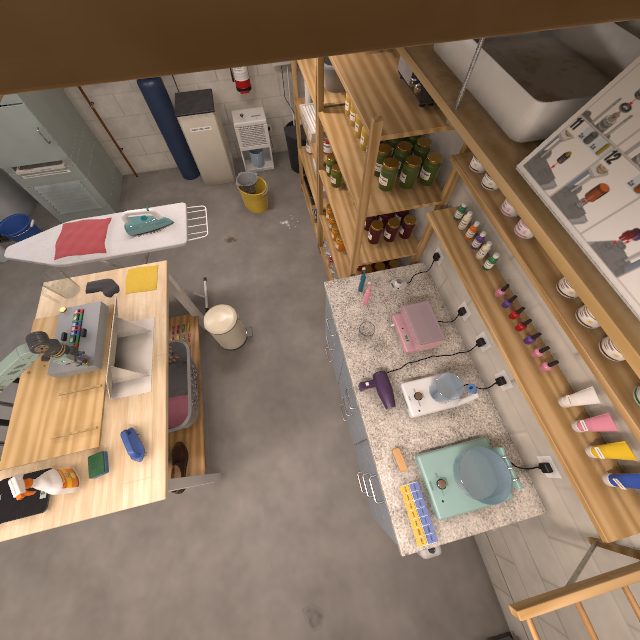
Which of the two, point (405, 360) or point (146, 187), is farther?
point (146, 187)

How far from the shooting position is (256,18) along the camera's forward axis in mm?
105

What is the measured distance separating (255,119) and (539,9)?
350.0 centimetres

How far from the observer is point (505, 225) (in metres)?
0.902

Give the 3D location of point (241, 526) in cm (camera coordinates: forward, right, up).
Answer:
(187.5, -51.6, -135.7)

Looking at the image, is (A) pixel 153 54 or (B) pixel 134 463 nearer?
(A) pixel 153 54

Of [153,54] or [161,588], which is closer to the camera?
[153,54]

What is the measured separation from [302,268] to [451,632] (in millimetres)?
2739

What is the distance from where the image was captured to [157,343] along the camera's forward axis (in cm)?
152.5

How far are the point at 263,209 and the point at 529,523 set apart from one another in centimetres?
318.2

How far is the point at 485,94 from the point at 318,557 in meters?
2.334

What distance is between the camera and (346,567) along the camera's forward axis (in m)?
1.779

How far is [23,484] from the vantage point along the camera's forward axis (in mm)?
1023

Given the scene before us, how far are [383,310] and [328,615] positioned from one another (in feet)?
5.981

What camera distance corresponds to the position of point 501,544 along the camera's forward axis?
5.093 ft

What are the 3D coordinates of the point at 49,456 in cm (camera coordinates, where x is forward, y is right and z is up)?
(127.2, -120.6, -60.9)

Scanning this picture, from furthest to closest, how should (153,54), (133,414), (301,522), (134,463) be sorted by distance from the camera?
(301,522) → (133,414) → (134,463) → (153,54)

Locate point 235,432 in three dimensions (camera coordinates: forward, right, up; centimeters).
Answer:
(213.0, -63.1, -84.0)

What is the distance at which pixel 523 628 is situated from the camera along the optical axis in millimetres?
1512

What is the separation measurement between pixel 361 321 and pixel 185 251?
7.190ft

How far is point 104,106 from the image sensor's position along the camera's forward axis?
279.2cm

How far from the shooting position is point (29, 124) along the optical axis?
2.233m

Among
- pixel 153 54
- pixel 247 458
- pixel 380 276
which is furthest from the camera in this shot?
pixel 247 458
